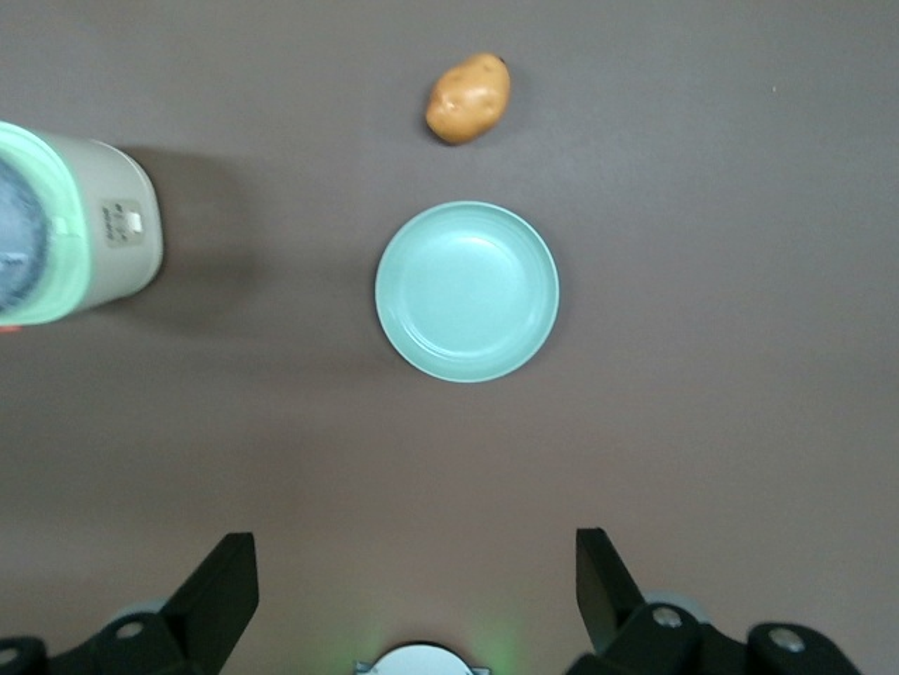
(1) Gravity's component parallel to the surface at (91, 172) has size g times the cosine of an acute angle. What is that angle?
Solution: 5 degrees
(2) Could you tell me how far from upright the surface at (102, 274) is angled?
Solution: 4 degrees
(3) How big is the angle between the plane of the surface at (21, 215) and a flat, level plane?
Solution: 19 degrees
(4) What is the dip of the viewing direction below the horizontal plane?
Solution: 76 degrees
